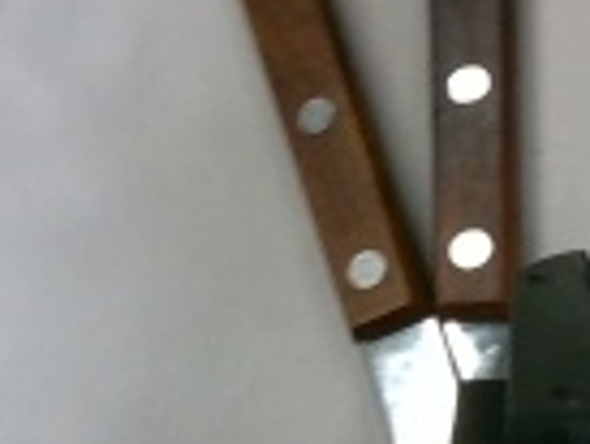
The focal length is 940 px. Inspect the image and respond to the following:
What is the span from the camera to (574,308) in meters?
0.089

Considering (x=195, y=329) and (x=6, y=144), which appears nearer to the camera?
(x=195, y=329)

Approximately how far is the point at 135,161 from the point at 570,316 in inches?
4.29

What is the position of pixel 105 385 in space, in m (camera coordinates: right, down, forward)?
(-0.031, 0.028, 0.173)

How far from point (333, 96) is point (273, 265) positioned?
0.101 ft

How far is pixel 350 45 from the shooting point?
0.554 ft

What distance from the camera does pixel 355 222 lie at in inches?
5.87

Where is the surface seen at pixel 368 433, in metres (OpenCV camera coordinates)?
(0.012, 0.034, 0.152)

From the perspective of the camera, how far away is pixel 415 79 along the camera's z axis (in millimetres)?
162

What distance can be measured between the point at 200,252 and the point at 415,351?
0.151ft

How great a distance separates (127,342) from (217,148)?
0.122 ft

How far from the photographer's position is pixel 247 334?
164 millimetres

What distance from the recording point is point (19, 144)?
192 millimetres

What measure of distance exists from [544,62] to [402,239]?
0.128ft

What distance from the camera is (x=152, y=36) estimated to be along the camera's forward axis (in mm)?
186

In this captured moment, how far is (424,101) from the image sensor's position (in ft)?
0.527

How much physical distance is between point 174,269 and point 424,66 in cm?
5.6

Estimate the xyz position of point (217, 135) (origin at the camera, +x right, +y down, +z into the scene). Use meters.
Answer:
(-0.012, -0.015, 0.176)

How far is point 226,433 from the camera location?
162mm
